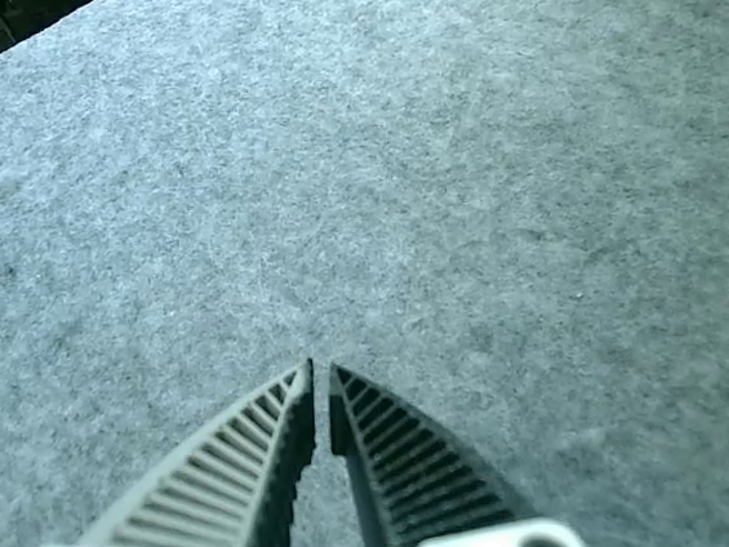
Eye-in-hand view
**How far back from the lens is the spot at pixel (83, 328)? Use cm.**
That's 22.7 cm.

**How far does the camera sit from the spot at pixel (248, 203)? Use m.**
Roughly 0.247 m from the viewpoint.

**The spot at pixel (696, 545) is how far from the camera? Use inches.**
About 6.0 in from the camera.

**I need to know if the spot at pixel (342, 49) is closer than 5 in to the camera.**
no

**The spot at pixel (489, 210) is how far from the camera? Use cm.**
It's roughly 22.2 cm from the lens.

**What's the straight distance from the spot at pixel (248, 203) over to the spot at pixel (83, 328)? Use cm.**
About 8.1 cm, straight-line.

